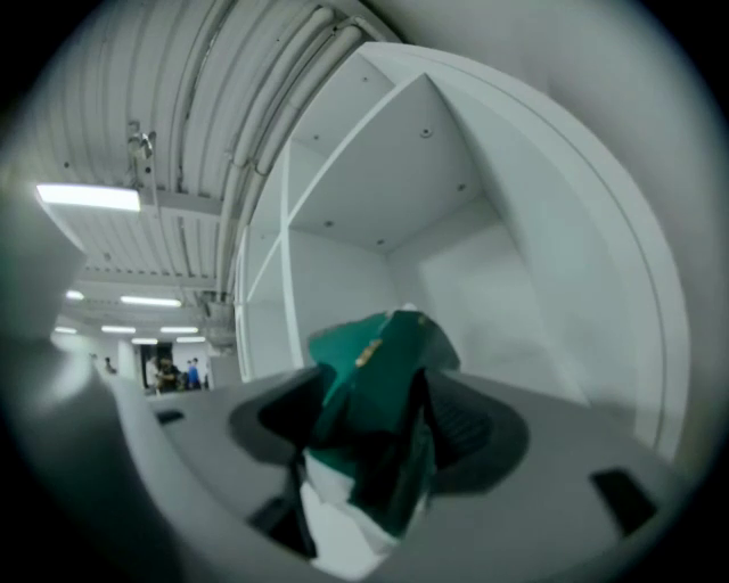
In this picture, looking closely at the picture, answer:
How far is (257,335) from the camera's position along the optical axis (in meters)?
0.495

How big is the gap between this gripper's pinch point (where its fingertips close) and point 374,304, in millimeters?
215

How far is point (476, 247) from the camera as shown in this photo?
0.272m

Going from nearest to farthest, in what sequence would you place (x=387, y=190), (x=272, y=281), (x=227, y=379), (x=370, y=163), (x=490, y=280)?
(x=370, y=163) → (x=387, y=190) → (x=490, y=280) → (x=272, y=281) → (x=227, y=379)

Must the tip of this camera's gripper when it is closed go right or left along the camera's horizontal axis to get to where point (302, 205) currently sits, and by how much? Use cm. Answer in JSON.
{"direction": "left", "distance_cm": 8.2}

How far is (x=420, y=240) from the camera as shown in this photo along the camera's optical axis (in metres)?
0.348

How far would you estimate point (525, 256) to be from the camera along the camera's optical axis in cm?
19.4

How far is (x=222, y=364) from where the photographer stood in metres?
1.863

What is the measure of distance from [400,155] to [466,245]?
197mm

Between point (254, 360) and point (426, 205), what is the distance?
616mm

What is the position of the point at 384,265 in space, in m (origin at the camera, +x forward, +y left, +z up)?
(0.394, -0.037, 0.050)

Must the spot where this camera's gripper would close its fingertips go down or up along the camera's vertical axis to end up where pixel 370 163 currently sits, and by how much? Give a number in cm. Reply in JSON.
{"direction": "up", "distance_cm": 19.7}

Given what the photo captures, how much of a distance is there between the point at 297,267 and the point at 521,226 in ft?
0.951

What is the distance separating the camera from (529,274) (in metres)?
0.212

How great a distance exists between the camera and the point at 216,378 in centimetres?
170.9

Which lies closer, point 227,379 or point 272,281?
point 272,281

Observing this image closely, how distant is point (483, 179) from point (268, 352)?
689mm

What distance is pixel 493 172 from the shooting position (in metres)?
0.141

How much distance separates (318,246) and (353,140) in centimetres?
16.7

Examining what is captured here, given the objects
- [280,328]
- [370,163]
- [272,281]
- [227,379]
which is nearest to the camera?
[370,163]

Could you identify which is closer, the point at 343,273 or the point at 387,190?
the point at 387,190

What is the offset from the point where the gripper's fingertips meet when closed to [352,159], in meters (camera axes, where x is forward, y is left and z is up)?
(0.059, 0.011, 0.195)

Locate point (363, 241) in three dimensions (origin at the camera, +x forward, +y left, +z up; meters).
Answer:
(0.336, 0.009, 0.090)

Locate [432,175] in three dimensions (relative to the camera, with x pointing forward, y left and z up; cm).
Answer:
(20.7, -8.9, 15.5)

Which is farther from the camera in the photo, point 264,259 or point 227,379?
point 227,379

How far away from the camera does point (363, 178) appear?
194mm

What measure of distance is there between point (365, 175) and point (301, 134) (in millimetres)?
323
